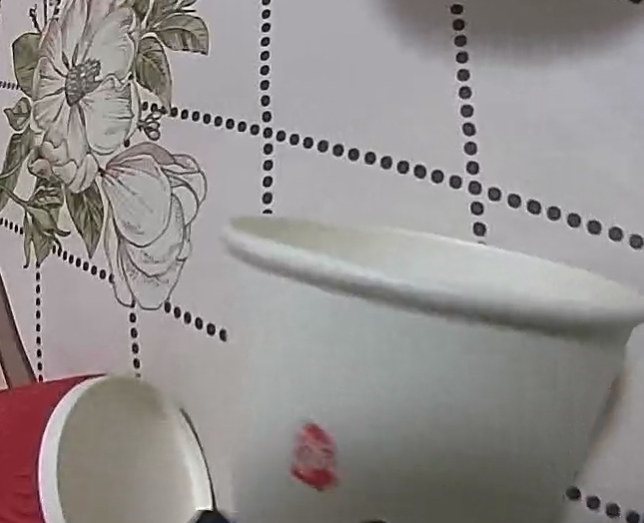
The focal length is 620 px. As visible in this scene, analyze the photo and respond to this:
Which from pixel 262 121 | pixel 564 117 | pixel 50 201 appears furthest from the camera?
pixel 50 201

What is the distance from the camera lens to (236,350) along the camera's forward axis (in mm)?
165

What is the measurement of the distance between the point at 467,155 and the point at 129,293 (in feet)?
0.37

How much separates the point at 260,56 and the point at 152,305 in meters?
0.08

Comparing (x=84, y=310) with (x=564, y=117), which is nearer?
(x=564, y=117)

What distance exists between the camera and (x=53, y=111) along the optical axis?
22.5cm

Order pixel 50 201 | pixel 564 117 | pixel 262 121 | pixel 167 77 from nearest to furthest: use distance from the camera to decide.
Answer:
pixel 564 117
pixel 262 121
pixel 167 77
pixel 50 201

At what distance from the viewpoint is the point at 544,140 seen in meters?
0.13

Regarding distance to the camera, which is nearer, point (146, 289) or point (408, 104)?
point (408, 104)

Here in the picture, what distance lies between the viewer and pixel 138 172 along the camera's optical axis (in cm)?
19.2

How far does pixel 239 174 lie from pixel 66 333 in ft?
0.30

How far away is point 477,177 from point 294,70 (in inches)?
2.44

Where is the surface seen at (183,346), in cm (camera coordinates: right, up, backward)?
(-4.1, -2.4, -17.6)

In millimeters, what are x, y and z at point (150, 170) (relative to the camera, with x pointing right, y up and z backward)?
(-55, 30, -189)

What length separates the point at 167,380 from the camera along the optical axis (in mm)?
179

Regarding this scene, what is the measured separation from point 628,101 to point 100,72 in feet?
0.58

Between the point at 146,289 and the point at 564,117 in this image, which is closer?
the point at 564,117

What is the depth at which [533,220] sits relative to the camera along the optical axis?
127 millimetres

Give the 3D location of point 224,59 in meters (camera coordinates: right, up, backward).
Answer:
(-0.031, 0.061, -0.178)

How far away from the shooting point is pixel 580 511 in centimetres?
11.6

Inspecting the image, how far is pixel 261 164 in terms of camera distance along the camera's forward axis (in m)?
0.17

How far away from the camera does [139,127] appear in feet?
0.64

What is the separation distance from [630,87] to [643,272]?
42 mm
